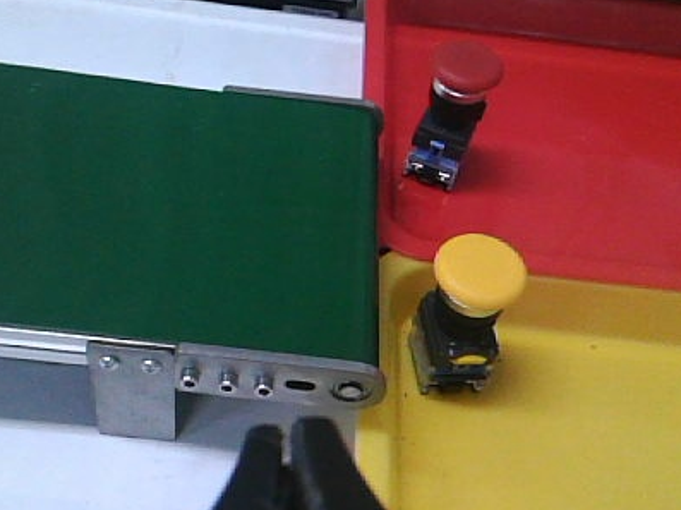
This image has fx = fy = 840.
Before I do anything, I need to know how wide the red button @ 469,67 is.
Around 35 millimeters.

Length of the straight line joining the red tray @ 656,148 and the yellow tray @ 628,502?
Around 243 millimeters.

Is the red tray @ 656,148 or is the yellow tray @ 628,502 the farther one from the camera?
The red tray.

